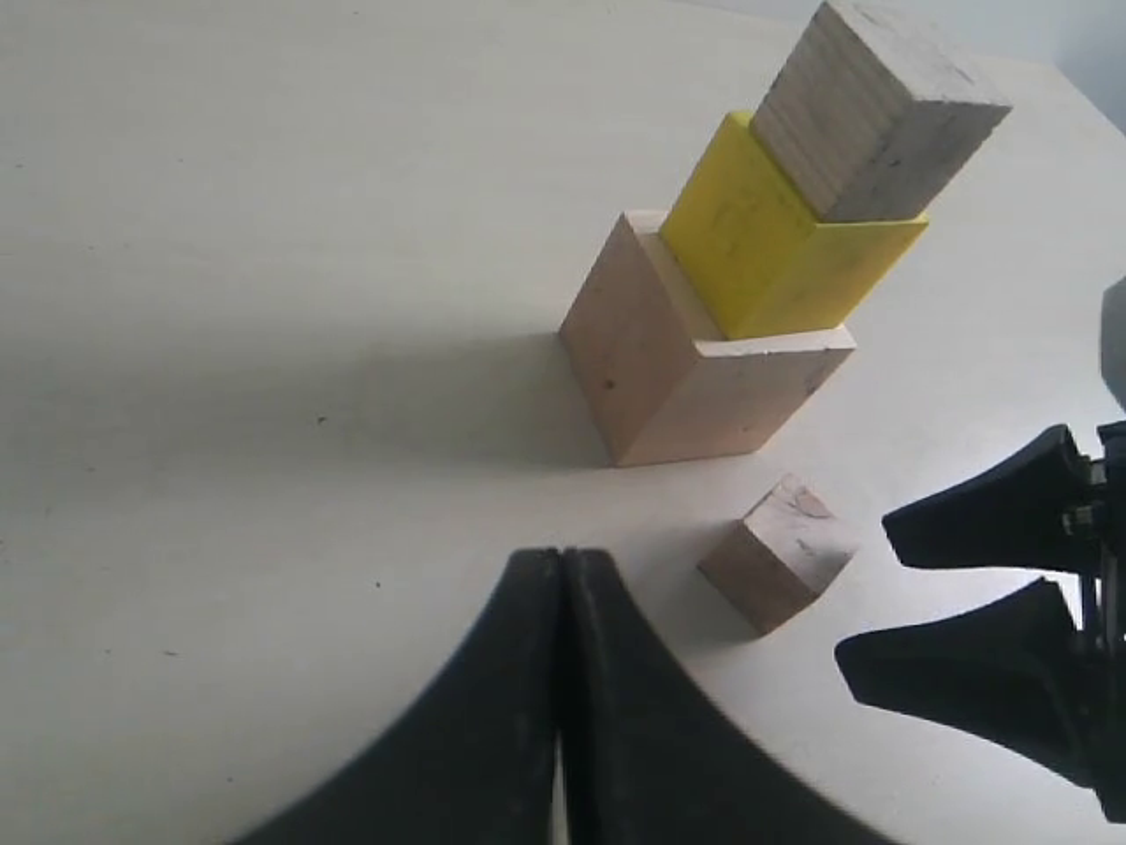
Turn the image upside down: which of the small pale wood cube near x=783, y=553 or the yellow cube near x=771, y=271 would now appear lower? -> the yellow cube
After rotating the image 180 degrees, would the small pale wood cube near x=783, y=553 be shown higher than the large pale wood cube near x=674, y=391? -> yes
